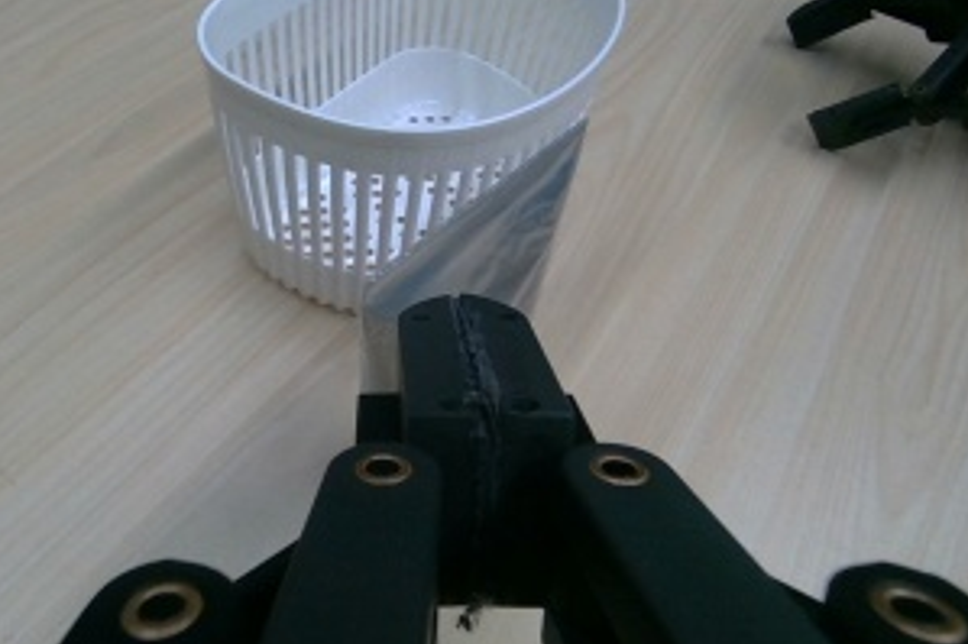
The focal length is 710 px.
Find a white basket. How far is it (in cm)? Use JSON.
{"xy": [406, 46], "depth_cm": 33.5}
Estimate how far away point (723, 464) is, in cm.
25.6
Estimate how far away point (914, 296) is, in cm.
31.2
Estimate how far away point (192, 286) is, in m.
0.285
